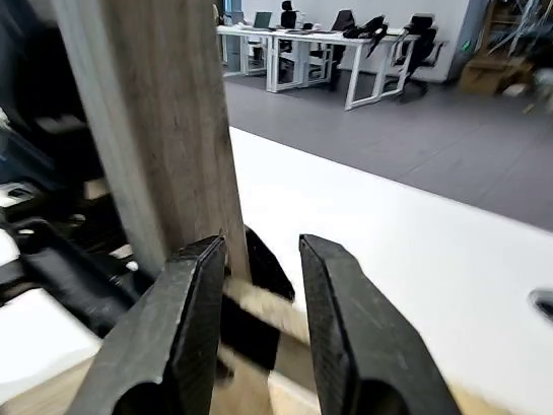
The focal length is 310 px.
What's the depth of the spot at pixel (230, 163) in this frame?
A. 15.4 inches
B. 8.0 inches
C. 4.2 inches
C
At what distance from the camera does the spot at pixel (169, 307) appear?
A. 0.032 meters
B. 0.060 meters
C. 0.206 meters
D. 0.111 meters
B
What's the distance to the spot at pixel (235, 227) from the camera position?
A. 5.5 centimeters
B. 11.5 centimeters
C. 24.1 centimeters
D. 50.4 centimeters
B
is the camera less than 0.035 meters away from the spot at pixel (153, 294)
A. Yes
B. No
B
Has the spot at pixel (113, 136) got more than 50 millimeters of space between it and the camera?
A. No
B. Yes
B
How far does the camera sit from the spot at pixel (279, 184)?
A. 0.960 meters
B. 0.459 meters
B
